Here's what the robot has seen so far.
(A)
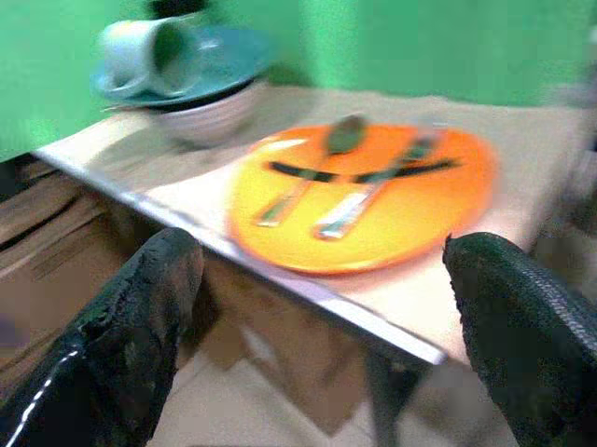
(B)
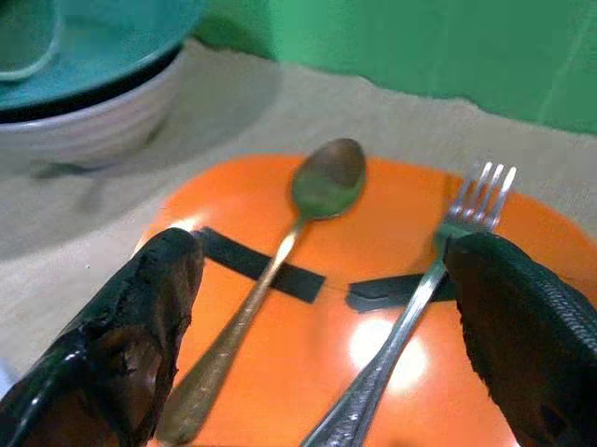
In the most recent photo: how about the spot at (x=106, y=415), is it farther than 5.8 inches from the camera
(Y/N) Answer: N
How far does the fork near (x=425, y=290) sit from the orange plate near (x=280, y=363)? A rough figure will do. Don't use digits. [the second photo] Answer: Three inches
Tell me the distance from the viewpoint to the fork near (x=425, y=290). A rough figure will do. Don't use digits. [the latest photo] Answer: Seven inches
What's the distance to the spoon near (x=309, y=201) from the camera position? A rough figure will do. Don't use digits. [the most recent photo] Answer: Eight inches
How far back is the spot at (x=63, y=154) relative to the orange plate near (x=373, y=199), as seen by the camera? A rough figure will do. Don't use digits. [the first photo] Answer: Ten inches
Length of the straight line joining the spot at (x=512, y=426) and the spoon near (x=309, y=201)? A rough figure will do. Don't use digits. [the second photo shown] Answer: Six inches
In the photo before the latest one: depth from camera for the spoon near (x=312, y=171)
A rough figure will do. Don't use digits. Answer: Fourteen inches
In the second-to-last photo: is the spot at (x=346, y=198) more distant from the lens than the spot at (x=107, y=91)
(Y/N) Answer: N
